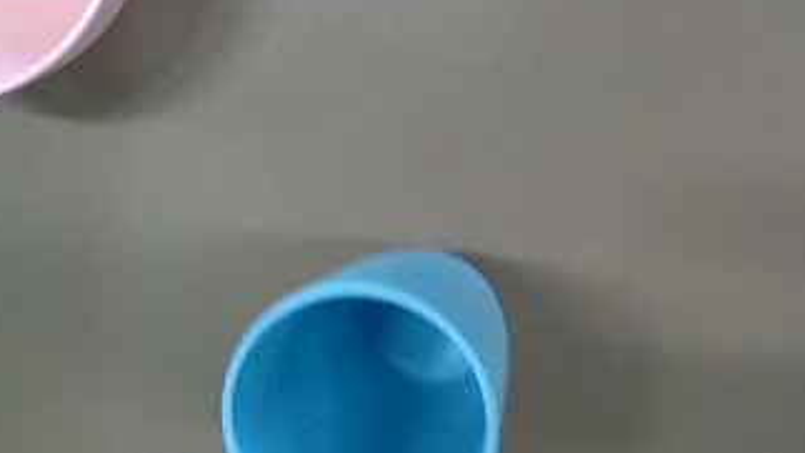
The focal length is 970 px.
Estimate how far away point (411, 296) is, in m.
0.271
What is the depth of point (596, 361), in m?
0.373
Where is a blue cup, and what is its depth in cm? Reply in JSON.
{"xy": [361, 401], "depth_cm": 35.0}
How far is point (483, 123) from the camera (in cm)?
36.7
